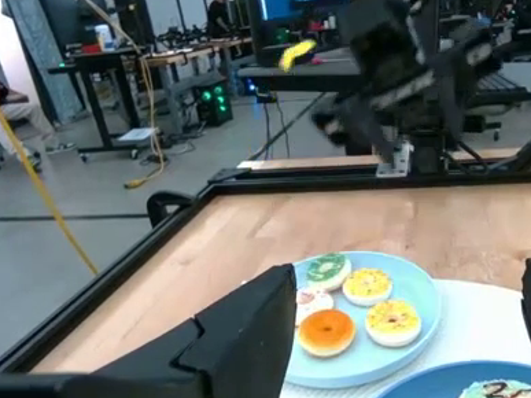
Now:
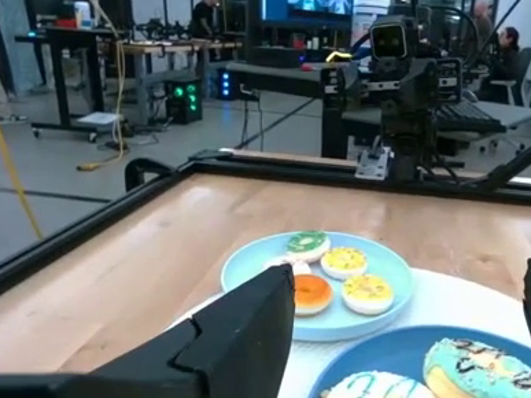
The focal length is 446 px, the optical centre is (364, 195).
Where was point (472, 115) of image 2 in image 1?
[496, 87]
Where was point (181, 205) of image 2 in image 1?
[204, 236]
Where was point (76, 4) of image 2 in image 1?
[96, 28]
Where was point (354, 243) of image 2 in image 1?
[376, 262]
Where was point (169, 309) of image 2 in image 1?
hidden
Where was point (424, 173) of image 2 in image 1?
[448, 162]
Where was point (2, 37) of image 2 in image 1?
[38, 71]
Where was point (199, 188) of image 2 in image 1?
[221, 214]
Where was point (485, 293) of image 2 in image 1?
hidden
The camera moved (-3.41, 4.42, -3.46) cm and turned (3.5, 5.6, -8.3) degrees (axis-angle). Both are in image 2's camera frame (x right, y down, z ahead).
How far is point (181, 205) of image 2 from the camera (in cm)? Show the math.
Match in image 1: (204, 236)
Lens distortion: small
With the camera's turn undone = (204, 236) rotated by (-3.5, -5.6, 8.3) degrees = (145, 238)
Shift in x = 145 − 181 = -36 px
Pixels from centre = 145 − 364 = -219 px
Depth = (focal length × move right − pixels from centre × move ahead) / shift = (446 × (-3.41) − (-219) × (-3.46)) / (-36) = (-1520.86 − 757.74) / (-36) = -2278.6 / (-36) = 63.3 cm
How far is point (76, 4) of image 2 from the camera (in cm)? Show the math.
Match in image 1: (96, 28)
Lens distortion: small
With the camera's turn undone = (96, 28) rotated by (-3.5, -5.6, 8.3) degrees = (67, 8)
Shift in x = 67 − 76 = -9 px, too small to triangulate
Depth ≈ 370.5 cm
